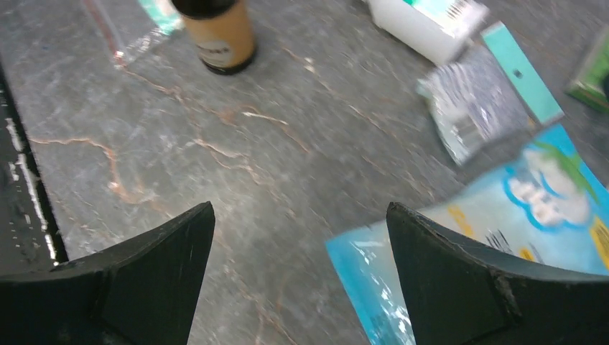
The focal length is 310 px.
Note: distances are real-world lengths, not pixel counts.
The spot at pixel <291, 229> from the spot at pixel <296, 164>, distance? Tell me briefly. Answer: About 1.8in, straight-line.
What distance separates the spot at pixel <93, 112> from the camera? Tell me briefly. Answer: About 9.1in from the camera.
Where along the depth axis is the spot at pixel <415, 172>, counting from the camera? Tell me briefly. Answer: Approximately 8.4in.
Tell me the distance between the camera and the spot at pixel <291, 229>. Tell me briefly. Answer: Estimated at 8.1in.
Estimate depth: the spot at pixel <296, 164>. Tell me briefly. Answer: 8.6in or so.
